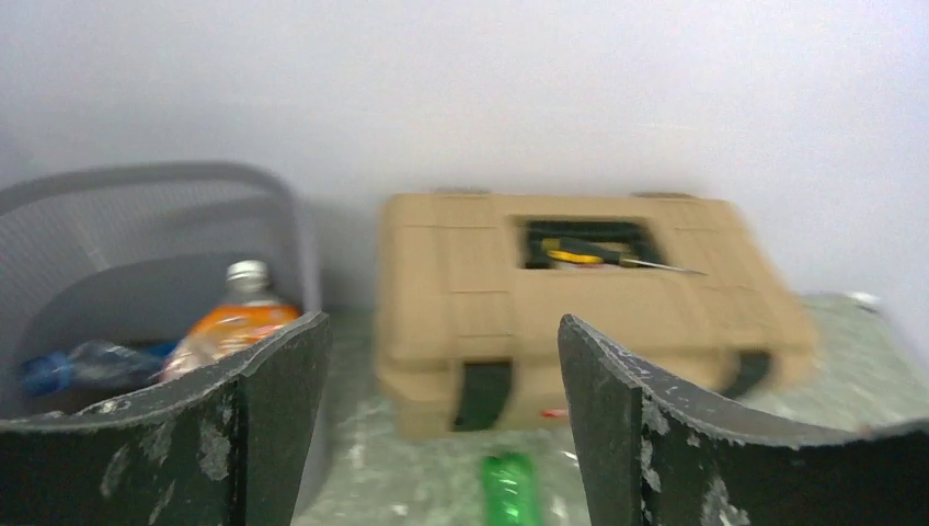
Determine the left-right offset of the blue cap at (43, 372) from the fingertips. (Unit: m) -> Left by 0.332 m
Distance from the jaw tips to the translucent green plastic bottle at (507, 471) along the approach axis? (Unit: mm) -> 64 mm
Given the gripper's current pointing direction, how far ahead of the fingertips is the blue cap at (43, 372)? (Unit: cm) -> 8.7 cm
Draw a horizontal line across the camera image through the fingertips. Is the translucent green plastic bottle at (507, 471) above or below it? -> Below
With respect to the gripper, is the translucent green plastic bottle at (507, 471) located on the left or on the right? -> Right
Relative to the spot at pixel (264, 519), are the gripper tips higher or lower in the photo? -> Higher
